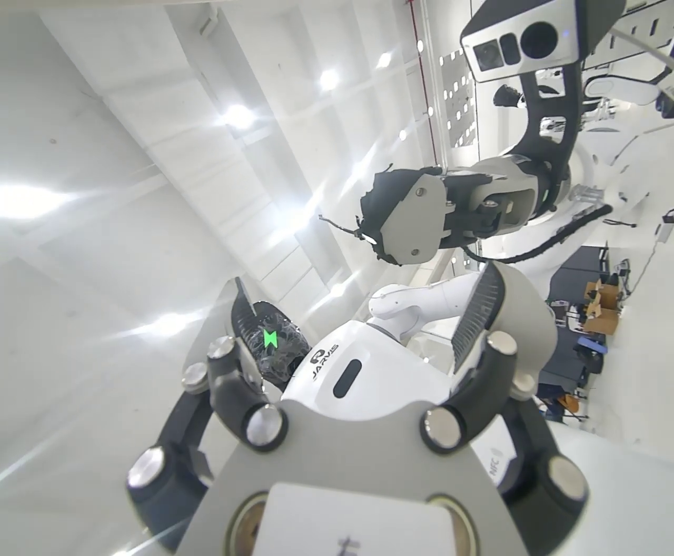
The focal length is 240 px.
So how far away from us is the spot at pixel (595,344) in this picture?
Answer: 3711 millimetres
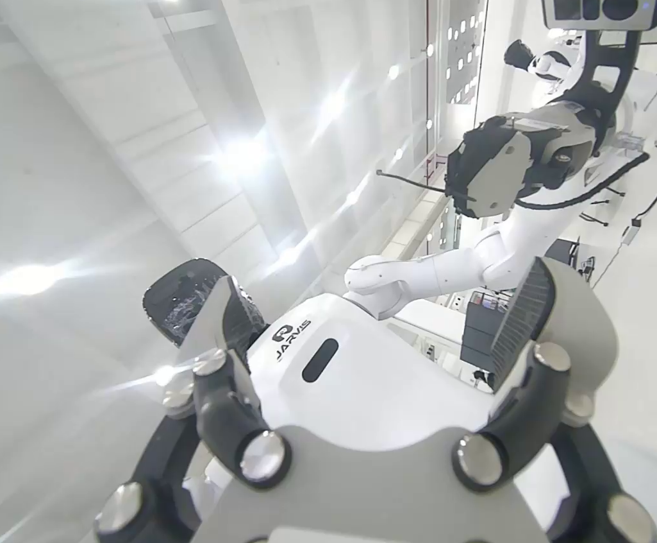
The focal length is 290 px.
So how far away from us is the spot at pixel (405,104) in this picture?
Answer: 6246 millimetres
